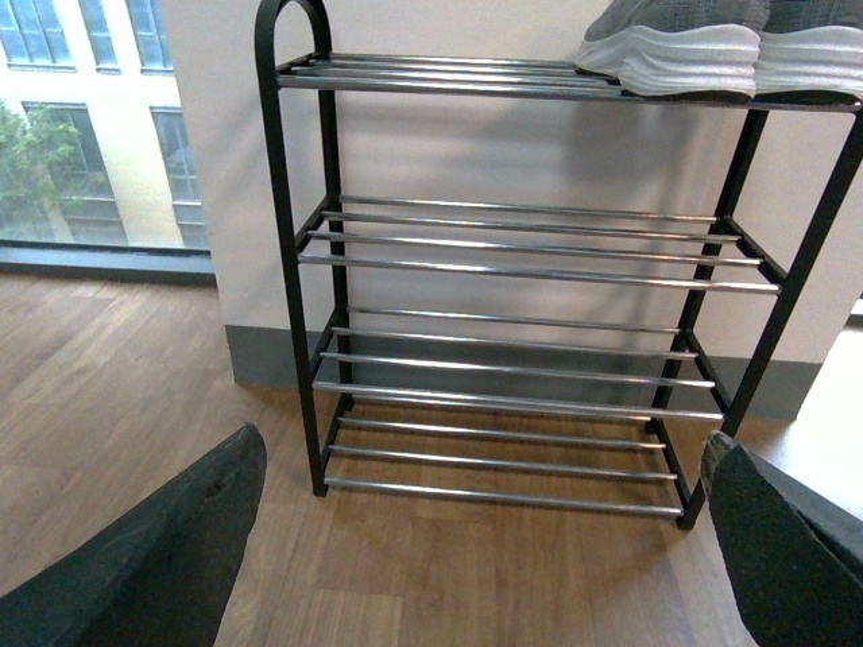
remaining gripper advance to the sneaker near (666, 47)? No need to be exact. -> Roughly 335 millimeters ahead of the tips.
My hand camera: how far up or down to the sneaker near (666, 47) from my aim? No need to be exact. -> A correction of 55 millimeters up.
